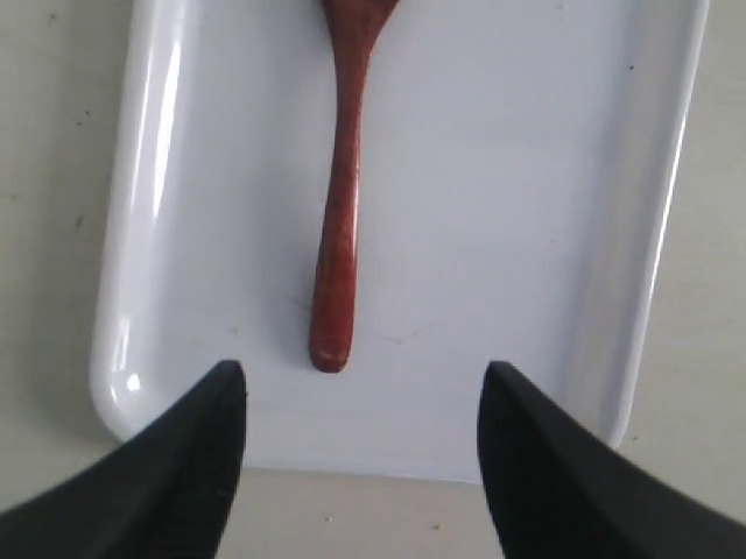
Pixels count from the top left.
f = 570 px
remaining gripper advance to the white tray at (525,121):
121 millimeters
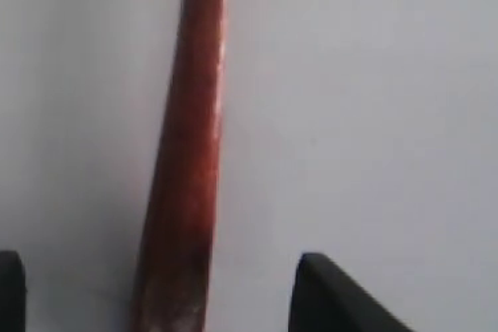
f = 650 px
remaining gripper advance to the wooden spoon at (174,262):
11 millimeters
